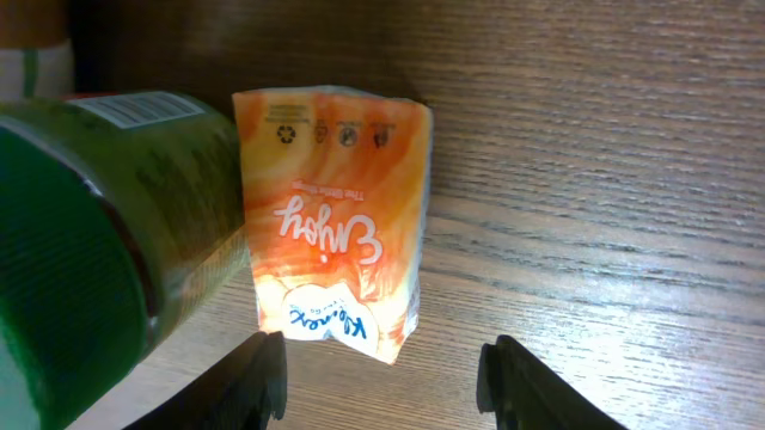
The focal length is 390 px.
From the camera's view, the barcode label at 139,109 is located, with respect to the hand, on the left.
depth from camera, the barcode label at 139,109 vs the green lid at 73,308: farther
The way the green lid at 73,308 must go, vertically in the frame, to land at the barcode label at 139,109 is up.
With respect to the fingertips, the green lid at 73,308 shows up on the left side of the frame.
